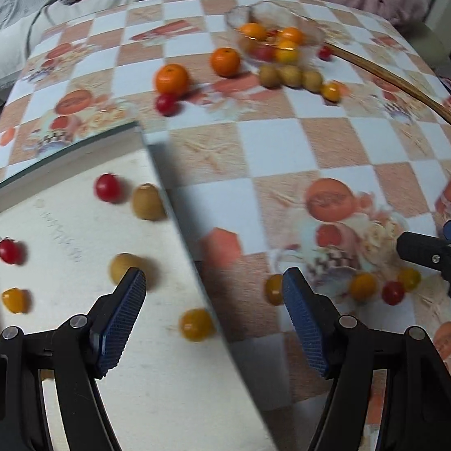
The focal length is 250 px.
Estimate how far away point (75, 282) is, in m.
0.171
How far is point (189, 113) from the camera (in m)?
0.241
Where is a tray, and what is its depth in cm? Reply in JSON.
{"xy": [175, 395], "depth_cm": 14.0}
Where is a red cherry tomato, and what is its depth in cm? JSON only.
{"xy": [107, 185], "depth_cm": 18.5}
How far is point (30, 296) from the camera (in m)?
0.162
